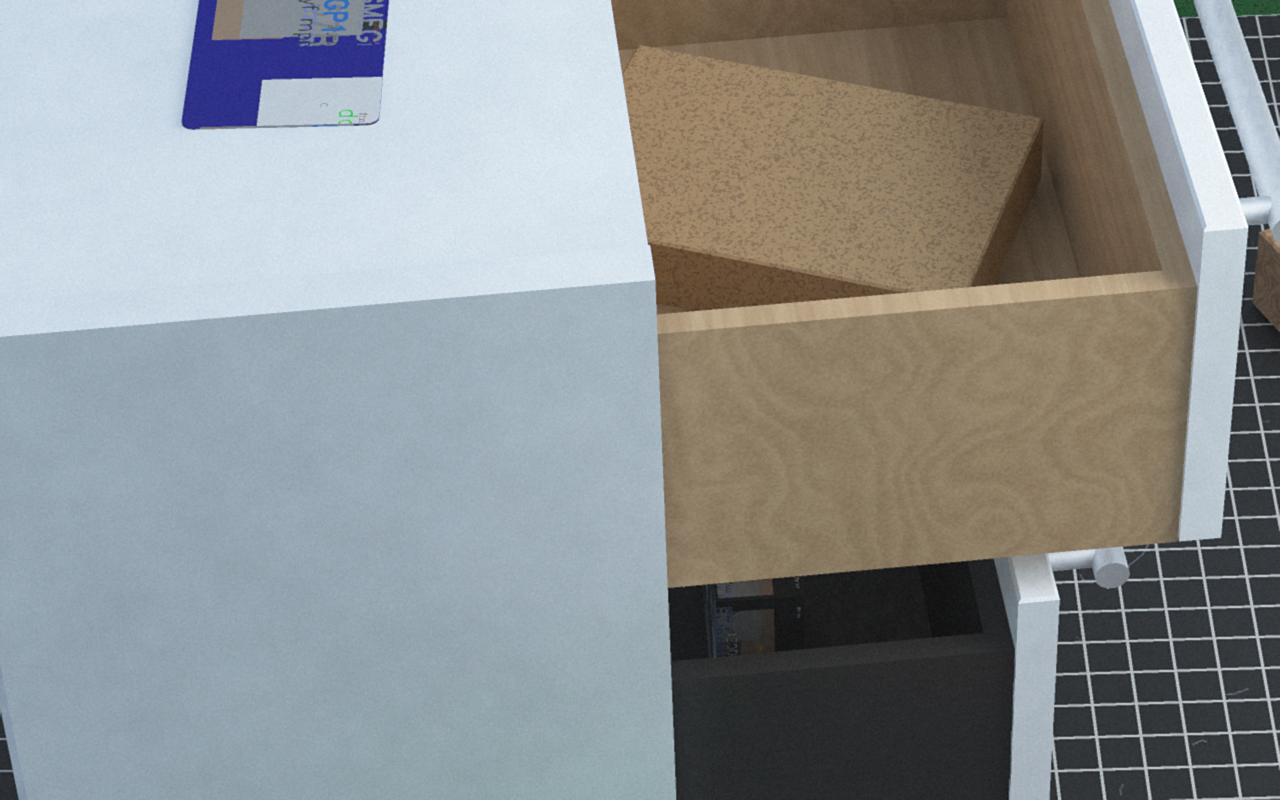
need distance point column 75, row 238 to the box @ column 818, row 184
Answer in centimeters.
They're about 27.0 centimeters apart.
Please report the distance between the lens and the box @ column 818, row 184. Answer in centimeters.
Somewhere near 122.8 centimeters.
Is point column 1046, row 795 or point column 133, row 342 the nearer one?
That's point column 133, row 342.
